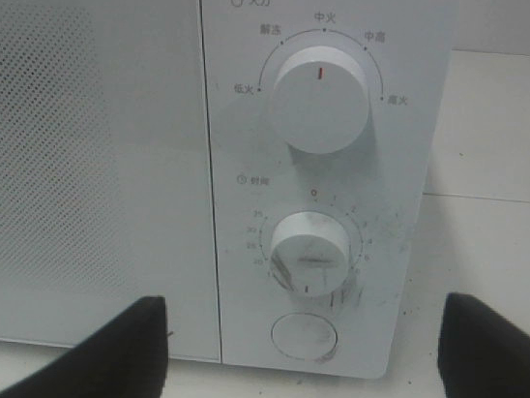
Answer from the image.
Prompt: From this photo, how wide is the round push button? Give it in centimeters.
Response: Looks like 3.5 cm.

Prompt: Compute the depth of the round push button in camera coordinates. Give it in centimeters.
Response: The depth is 26.2 cm.

